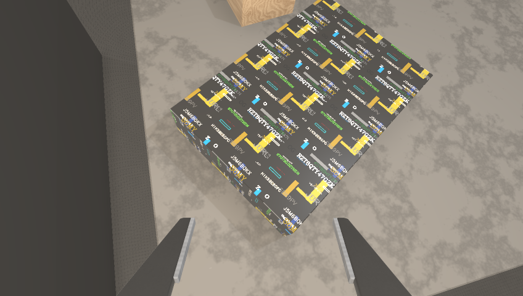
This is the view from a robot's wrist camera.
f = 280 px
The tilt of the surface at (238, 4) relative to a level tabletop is 90°.
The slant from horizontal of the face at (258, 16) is 90°.
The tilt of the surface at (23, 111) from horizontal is 90°.
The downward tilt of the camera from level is 68°.
